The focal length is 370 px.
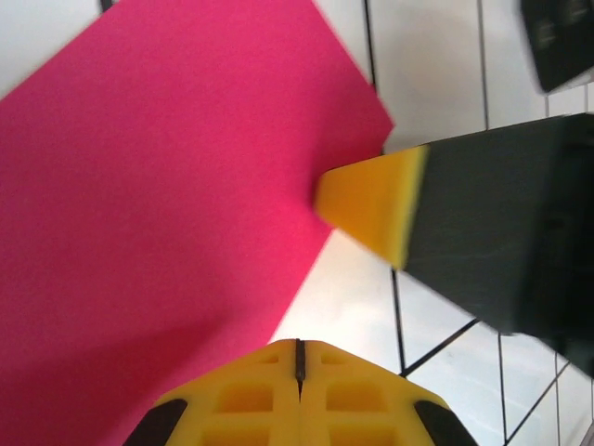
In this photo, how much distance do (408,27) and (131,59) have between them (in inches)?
5.01

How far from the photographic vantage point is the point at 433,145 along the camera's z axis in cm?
10.0

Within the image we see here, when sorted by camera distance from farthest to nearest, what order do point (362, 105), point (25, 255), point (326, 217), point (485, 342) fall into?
1. point (485, 342)
2. point (362, 105)
3. point (326, 217)
4. point (25, 255)

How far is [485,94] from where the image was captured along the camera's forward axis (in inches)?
8.40

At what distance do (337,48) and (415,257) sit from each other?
0.09m

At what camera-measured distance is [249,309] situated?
11.9cm

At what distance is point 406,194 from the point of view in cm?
10.1

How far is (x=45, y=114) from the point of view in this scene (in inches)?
3.27

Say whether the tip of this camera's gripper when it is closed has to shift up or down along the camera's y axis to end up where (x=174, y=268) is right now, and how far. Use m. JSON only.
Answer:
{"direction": "up", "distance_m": 0.022}

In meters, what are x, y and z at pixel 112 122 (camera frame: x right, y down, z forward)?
(-0.046, -0.026, 0.092)

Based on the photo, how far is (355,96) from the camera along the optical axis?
0.14 metres

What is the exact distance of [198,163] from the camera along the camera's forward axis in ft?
0.35

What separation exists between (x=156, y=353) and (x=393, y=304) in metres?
0.10

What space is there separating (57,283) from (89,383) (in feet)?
0.09

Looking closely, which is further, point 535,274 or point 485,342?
point 485,342

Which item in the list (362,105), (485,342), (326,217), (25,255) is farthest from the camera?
(485,342)

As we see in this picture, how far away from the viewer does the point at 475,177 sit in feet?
0.31

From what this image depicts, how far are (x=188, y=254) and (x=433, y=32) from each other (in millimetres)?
159

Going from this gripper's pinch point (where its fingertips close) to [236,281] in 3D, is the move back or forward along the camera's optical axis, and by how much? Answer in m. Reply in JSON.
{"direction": "forward", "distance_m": 0.022}

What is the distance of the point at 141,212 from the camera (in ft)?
0.32

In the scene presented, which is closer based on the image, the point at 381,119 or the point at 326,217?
the point at 326,217

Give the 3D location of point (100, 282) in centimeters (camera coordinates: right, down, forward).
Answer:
(-4.9, 1.4, 9.2)

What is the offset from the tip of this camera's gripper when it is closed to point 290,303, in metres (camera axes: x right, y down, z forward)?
(-0.003, -0.007, 0.035)

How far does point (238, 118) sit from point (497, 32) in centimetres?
19.4

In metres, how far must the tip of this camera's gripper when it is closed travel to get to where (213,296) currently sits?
0.03

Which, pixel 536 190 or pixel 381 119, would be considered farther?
pixel 381 119

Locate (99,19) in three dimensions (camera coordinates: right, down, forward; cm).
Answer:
(-4.8, -5.1, 8.9)
